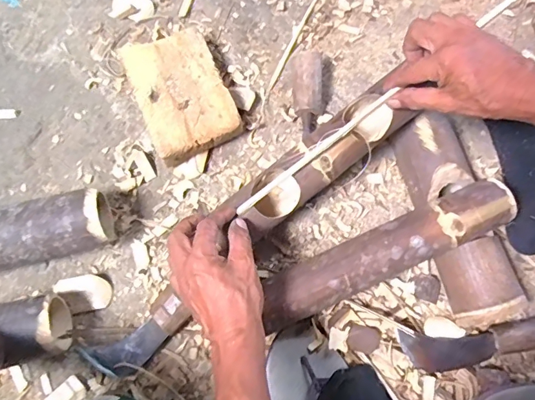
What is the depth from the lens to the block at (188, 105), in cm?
57.0
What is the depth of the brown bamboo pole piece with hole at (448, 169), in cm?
54.6
